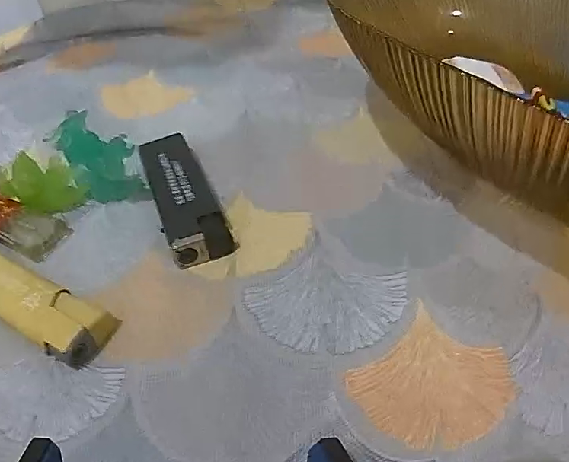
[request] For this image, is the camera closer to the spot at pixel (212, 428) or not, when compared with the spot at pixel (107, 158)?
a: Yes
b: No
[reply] a
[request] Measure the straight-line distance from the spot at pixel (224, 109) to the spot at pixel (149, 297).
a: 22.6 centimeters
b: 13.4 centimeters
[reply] b
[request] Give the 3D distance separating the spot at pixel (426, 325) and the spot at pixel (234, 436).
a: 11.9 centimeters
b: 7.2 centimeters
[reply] b
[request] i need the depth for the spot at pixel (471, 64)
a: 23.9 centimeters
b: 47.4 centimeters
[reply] a
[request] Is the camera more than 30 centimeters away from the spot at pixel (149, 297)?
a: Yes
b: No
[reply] b
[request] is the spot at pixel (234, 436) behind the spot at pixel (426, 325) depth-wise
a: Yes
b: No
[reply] b
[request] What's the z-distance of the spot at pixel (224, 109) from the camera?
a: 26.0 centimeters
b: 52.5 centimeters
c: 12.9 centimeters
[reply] a
